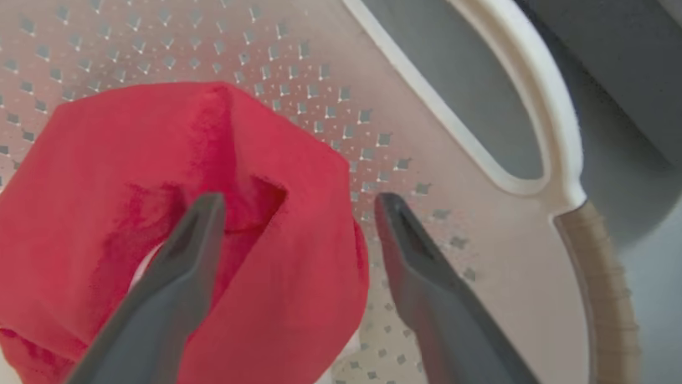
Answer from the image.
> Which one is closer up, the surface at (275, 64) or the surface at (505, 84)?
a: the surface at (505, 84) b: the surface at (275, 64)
b
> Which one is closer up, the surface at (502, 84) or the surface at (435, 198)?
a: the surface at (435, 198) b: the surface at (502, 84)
a
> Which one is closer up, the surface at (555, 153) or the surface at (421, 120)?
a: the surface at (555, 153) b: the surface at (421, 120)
a
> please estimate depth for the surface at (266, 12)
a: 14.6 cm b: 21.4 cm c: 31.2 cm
a
